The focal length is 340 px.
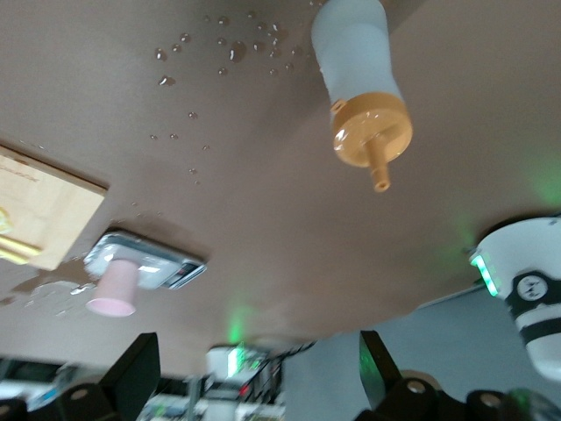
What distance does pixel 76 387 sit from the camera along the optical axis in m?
0.105

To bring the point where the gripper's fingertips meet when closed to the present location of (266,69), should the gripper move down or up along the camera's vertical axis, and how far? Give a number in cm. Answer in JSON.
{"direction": "up", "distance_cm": 21.2}

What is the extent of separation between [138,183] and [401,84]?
1.279ft

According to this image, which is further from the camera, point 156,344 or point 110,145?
point 110,145

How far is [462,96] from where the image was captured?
0.388m

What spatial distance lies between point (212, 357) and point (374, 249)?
87.4 cm

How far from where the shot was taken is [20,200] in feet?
1.703

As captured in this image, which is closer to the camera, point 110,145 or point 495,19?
point 495,19

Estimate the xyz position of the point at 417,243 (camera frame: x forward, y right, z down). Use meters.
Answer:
(0.656, 0.262, 0.061)

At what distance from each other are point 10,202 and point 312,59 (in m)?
0.508

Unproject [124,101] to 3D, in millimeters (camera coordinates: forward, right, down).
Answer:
(394, -185, -129)

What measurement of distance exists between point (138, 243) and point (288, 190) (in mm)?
296

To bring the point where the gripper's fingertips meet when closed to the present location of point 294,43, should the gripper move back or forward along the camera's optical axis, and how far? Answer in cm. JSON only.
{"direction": "forward", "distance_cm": 17.4}

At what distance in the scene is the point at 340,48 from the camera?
0.256 m

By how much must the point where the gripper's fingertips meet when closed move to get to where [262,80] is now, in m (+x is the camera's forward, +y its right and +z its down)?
(0.208, -0.011, -0.204)

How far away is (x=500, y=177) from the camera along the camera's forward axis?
0.500 metres

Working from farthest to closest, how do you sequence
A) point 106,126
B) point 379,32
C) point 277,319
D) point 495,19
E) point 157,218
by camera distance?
point 277,319, point 157,218, point 106,126, point 495,19, point 379,32

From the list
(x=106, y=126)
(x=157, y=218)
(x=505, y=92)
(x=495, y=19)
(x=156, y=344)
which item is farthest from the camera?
(x=157, y=218)

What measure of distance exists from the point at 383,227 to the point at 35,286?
0.831m

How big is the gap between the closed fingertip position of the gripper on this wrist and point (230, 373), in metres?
1.167

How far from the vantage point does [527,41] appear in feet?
1.101

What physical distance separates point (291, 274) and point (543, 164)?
1.634ft

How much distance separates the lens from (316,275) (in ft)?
2.534

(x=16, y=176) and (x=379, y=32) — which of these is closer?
(x=379, y=32)

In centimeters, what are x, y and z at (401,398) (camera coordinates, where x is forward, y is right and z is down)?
(9.8, 3.5, 5.4)

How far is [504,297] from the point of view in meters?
0.568

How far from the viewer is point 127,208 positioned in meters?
0.565
